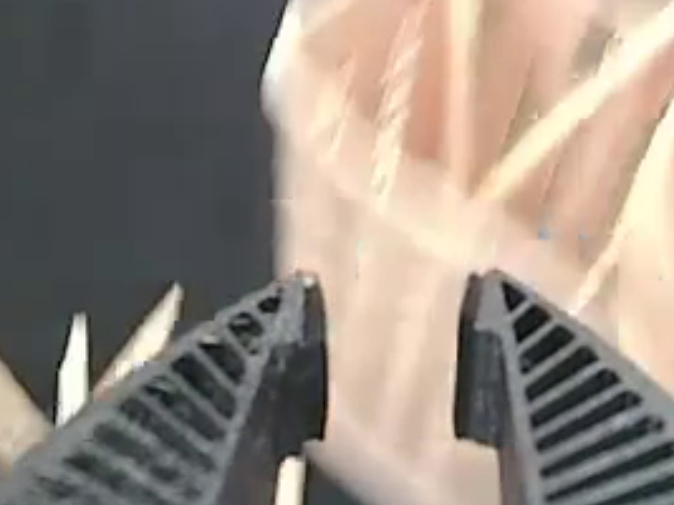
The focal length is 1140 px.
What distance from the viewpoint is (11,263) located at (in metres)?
0.33

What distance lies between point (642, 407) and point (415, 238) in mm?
145

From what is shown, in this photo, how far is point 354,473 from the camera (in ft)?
1.05

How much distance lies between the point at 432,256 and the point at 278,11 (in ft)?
0.50

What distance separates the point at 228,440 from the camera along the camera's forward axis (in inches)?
4.05

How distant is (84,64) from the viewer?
35.9 cm

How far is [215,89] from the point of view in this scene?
0.36m

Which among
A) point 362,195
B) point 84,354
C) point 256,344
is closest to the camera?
point 256,344

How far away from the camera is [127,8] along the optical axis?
367 millimetres

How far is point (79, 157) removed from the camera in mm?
347

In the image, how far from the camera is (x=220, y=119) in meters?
0.35

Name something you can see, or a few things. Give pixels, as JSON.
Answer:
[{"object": "basket", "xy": [417, 147]}]

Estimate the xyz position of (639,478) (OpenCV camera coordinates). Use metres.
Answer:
(0.025, 0.018, 0.095)

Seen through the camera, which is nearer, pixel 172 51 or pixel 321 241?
pixel 321 241

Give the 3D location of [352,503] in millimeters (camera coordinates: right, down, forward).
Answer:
(4, 66, 316)

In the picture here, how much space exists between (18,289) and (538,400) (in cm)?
25.1

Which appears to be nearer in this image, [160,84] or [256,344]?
[256,344]
